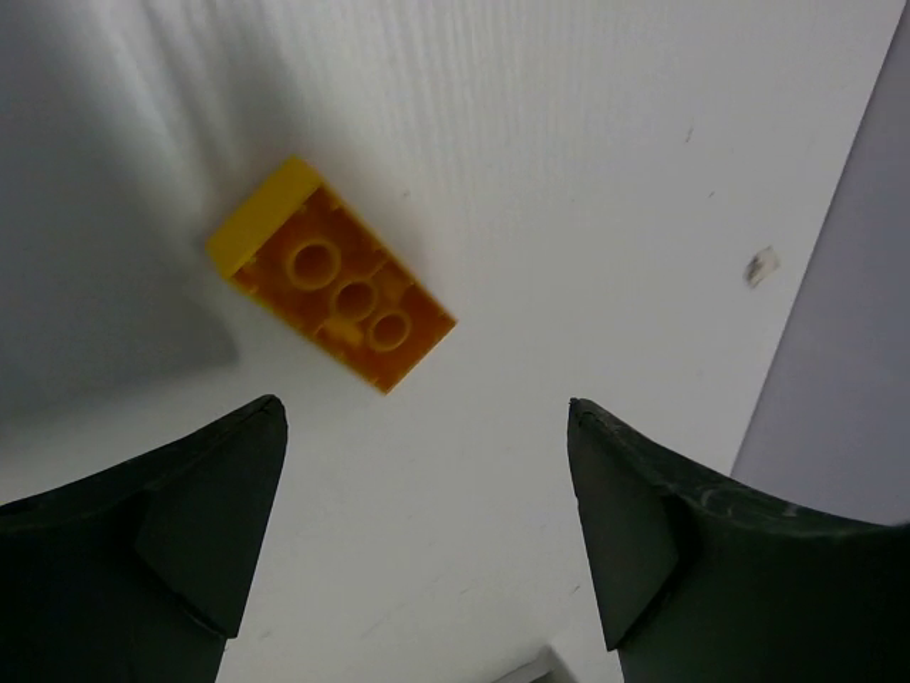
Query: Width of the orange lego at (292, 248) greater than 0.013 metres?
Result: yes
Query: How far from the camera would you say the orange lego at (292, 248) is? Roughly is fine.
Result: 13 centimetres
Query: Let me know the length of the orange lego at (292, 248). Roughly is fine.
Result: 7 centimetres
